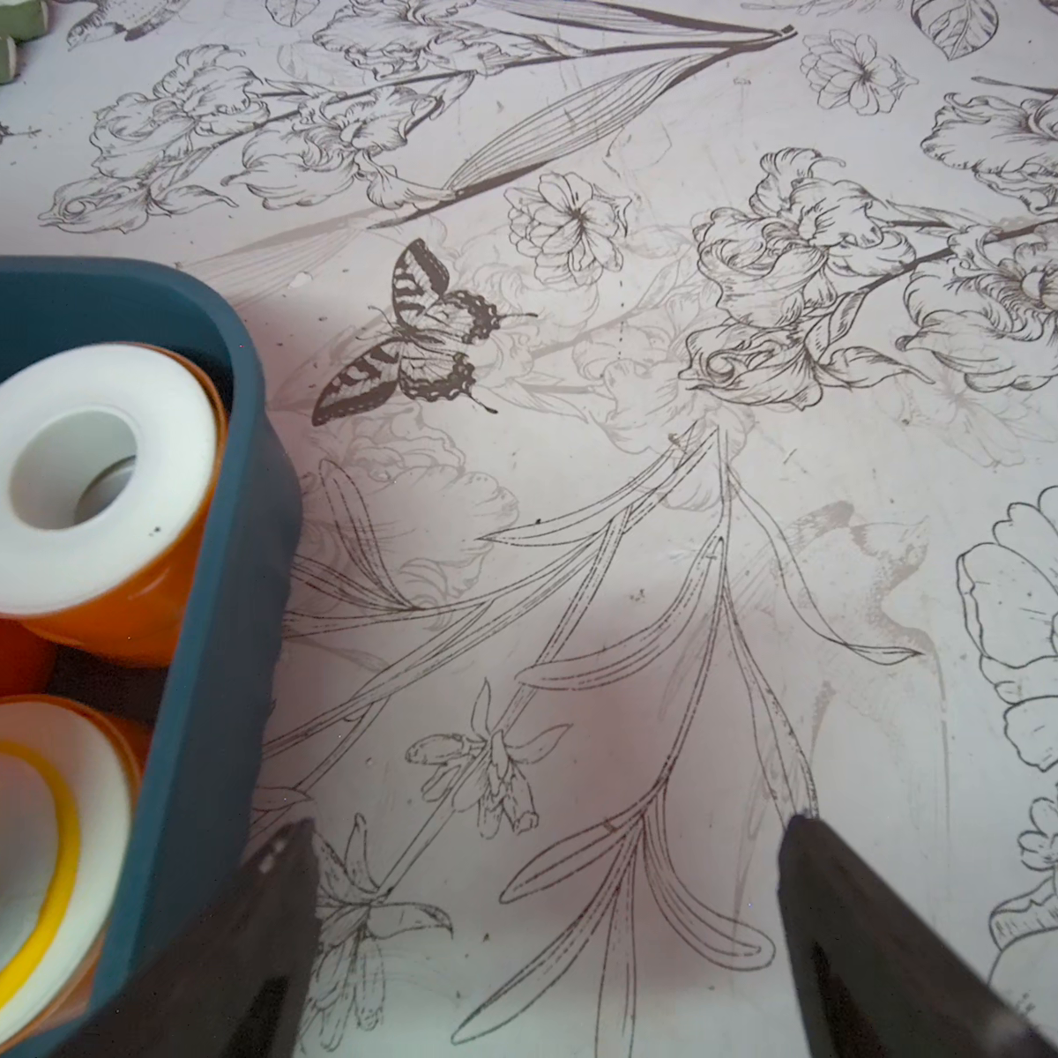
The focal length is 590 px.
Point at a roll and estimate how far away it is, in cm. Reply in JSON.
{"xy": [72, 475], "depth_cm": 15.6}
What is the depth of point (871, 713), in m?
0.18
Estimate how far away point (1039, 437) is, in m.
0.22
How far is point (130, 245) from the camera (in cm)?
25.5
